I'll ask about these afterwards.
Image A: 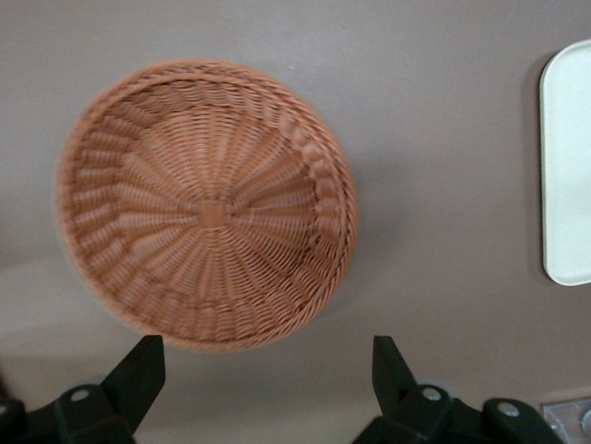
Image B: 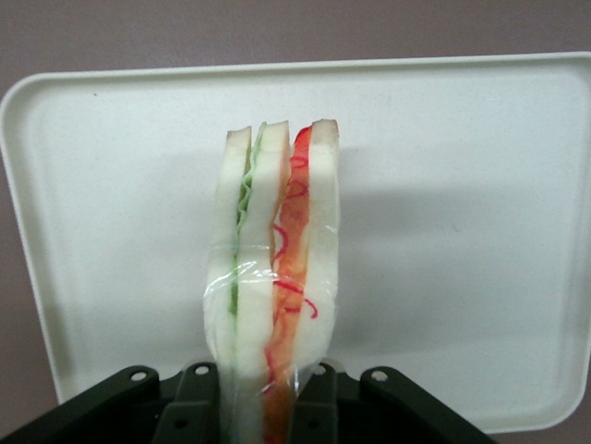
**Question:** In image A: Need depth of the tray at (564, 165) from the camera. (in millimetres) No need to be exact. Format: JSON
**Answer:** {"result_mm": 389}

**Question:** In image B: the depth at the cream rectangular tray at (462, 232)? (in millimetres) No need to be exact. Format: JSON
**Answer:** {"result_mm": 244}

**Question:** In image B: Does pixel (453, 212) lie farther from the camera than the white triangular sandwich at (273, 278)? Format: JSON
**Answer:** {"result": true}

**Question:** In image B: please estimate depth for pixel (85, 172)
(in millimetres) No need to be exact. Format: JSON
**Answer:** {"result_mm": 223}

